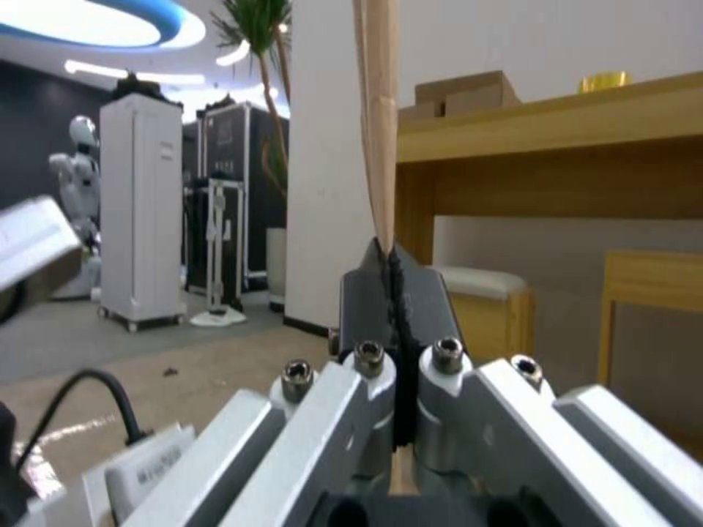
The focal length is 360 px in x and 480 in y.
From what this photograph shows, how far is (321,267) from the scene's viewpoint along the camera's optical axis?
209.0 cm

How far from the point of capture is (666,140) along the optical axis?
2.852 feet

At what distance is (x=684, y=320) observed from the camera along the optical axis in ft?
3.432

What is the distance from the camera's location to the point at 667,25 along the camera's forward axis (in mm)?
1133

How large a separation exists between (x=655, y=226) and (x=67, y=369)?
2172 millimetres

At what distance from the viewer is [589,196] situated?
122.8cm

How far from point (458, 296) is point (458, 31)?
3.429 feet

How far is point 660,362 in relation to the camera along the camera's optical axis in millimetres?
1083

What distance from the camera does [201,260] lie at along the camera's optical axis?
2.765 metres

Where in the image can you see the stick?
[377, 110]

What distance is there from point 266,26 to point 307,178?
1.011 m

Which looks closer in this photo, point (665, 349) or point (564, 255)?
point (665, 349)

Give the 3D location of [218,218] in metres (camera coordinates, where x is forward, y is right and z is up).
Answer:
(2.355, -0.881, 0.222)

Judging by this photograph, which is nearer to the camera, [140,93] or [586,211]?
[586,211]

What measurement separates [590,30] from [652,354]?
85.4 centimetres

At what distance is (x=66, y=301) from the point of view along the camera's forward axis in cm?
254.6

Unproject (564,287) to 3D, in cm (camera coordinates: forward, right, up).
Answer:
(131.5, 78.5, -6.7)

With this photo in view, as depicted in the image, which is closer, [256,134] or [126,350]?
[126,350]
